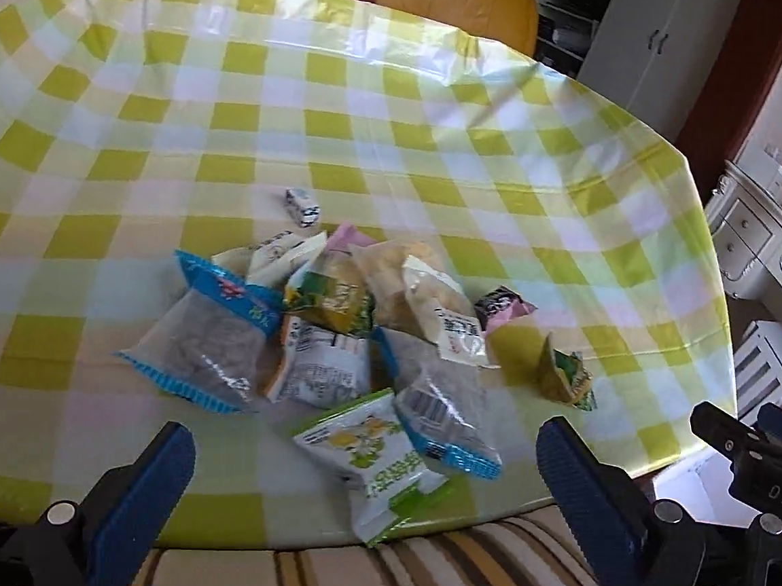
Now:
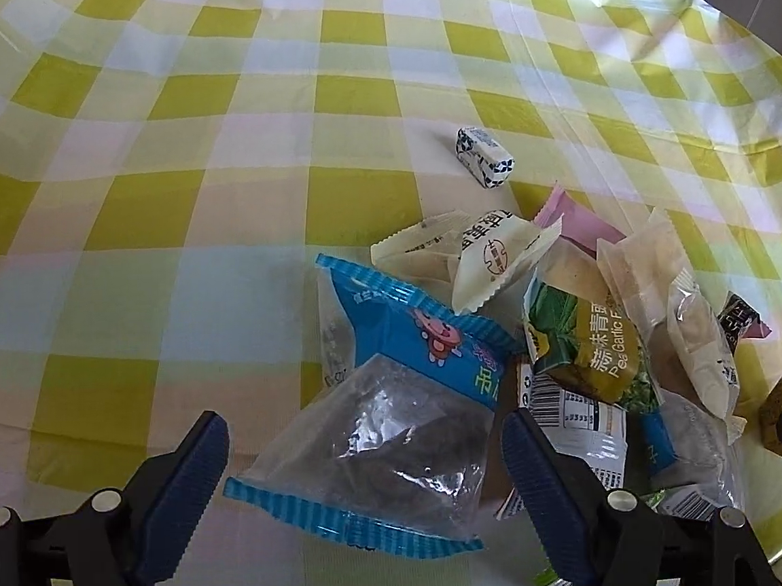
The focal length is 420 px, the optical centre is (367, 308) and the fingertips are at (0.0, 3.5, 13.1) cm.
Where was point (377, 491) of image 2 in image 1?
[191, 362]
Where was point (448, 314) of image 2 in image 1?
[240, 281]
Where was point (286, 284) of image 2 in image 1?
[163, 280]
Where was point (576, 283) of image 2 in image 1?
[337, 272]
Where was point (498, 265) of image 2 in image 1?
[276, 258]
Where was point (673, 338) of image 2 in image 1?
[408, 301]
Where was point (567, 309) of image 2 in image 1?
[321, 283]
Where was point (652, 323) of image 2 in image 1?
[390, 292]
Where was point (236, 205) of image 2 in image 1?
[138, 237]
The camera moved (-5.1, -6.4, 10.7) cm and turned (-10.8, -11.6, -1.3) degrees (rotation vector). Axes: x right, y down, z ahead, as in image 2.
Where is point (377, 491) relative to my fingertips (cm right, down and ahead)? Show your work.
Same point in image 1: (191, 362)
Lens distortion: small
Corrected for the turn = (191, 362) rotated by (10.8, 11.6, 1.3) degrees = (285, 279)
Parallax in y = 279 - 491 = -212 px
Pixels from centre = 279 - 308 = -29 px
Depth = (focal length × move down - pixels from centre × move ahead) / parallax = (420 × (-6.4) - (-29) × 10.7) / (-212) = (-2688 - (-310.3)) / (-212) = -2377.7 / (-212) = 11.2 cm
Right of the camera ≈ 0.3 cm
Down from the camera ≈ 5.2 cm
From the fingertips = (right, down, depth) - fingertips = (0.3, 5.2, 11.2) - (0.0, 3.5, 13.1) = (0.3, 1.7, -1.9) cm
Would the fingertips close on that exact spot? maybe
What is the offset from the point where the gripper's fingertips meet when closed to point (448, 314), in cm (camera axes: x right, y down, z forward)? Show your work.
Same point in image 1: (240, 281)
Lens distortion: small
Corrected for the turn = (240, 281) rotated by (10.8, 11.6, 1.3) degrees = (328, 200)
Parallax in x = 328 - 448 = -120 px
Pixels from centre = 328 - 367 = -39 px
Depth = (focal length × move right - pixels from centre × move ahead) / parallax = (420 × (-5.1) - (-39) × 10.7) / (-120) = (-2142 - (-417.3)) / (-120) = -1724.7 / (-120) = 14.4 cm
Right of the camera = (x - centre x) × depth / focal length = (448 - 367) × 14.4 / 420 = 2.8 cm
Down from the camera = (y - centre y) × depth / focal length = (314 - 308) × 14.4 / 420 = 0.2 cm
From the fingertips = (right, down, depth) - fingertips = (2.8, 0.2, 14.4) - (0.0, 3.5, 13.1) = (2.8, -3.3, 1.3) cm
Would the fingertips close on that exact spot? no
